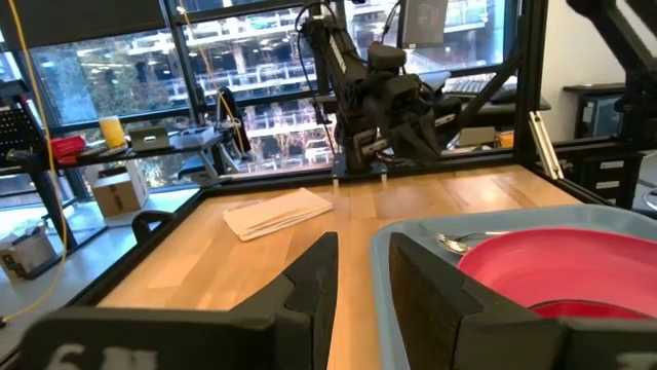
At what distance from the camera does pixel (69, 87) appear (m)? 3.148 m
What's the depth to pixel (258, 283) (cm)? 45.9 cm
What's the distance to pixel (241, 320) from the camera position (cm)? 3.6 cm
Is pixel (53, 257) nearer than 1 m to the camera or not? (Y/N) N
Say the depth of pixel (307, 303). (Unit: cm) 6.1 cm
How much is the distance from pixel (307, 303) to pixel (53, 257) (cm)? 336.2 cm
